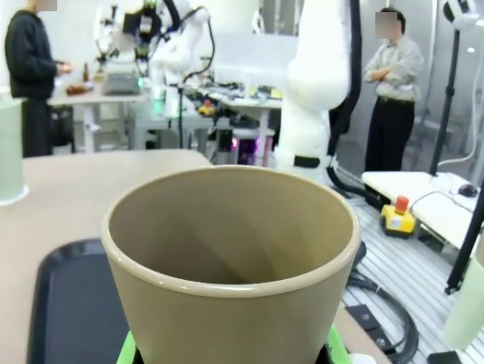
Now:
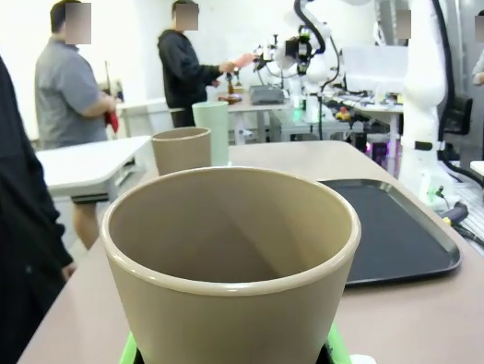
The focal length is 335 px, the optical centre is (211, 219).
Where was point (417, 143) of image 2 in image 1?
[298, 158]
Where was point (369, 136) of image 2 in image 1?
[235, 132]
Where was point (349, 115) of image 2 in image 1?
[214, 109]
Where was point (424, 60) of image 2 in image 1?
[322, 46]
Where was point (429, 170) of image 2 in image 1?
hidden
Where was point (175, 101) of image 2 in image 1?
[19, 90]
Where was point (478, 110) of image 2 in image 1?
[362, 107]
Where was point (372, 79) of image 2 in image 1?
[244, 70]
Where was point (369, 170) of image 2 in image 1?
hidden
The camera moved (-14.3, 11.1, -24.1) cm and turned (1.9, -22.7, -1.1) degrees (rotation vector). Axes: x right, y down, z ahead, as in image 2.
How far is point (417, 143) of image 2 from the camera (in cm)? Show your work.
Match in image 1: (298, 158)
Lens distortion: too large to triangulate
Depth by eye: about 82.2 cm
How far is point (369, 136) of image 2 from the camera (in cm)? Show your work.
Match in image 1: (235, 132)
Lens distortion: too large to triangulate
Depth by eye: about 261.4 cm
